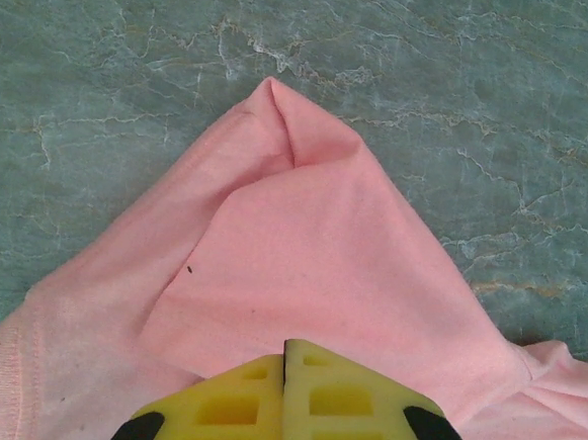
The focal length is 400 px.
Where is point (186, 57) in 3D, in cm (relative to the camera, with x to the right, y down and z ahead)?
(-4.8, -7.3, 17.4)

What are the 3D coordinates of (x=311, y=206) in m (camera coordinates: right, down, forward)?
(0.007, -0.006, 0.174)

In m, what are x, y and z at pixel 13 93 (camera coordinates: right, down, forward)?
(-0.111, -0.050, 0.152)

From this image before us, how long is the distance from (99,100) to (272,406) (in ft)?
0.487

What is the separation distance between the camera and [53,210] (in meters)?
0.158

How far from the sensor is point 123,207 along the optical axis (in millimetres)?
167

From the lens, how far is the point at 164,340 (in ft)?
0.533

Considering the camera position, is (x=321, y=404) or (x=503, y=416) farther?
(x=503, y=416)

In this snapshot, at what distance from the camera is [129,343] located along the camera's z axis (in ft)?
0.540

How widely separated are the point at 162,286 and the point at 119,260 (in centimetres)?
2.0

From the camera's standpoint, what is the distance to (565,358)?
0.779ft

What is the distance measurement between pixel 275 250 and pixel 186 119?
0.070 meters

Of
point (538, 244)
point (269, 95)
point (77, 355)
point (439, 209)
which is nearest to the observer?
point (77, 355)

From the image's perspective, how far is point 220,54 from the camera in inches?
7.06

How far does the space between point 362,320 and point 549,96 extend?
184 mm

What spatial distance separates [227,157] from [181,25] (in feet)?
0.207

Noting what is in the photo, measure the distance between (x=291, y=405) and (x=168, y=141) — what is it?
137mm

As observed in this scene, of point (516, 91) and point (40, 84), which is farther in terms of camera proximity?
point (516, 91)

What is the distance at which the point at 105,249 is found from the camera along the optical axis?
0.160m

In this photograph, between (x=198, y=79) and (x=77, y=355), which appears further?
(x=198, y=79)

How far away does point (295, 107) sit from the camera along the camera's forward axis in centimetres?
17.4

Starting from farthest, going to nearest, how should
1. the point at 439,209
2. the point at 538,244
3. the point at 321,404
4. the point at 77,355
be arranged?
the point at 538,244
the point at 439,209
the point at 77,355
the point at 321,404

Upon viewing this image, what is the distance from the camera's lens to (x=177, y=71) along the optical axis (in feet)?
0.568
